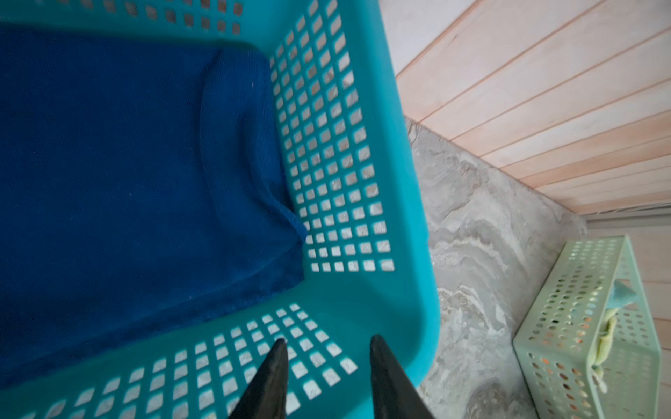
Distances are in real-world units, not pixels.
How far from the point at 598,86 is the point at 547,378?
344 mm

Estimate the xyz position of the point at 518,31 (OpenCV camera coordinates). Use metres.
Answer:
(0.159, -0.144, 0.197)

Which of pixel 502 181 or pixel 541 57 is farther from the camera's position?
pixel 502 181

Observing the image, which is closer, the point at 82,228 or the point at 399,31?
the point at 82,228

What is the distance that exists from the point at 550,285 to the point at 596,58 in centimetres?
34.3

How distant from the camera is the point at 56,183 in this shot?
13.1 centimetres

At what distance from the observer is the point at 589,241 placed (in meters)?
0.459

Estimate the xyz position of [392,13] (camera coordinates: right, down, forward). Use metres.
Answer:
(0.052, -0.153, 0.190)

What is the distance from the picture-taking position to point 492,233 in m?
0.360

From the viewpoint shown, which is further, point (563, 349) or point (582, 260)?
point (582, 260)

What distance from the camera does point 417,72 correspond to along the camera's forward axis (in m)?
0.241

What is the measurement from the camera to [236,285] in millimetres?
176

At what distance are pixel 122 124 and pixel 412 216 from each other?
184 mm

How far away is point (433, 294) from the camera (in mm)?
127

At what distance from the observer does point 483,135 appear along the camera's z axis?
33.1 centimetres

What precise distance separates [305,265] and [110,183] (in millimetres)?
138

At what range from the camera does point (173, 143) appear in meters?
0.160

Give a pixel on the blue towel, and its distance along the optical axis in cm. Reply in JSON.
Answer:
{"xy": [108, 163], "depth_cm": 14.2}
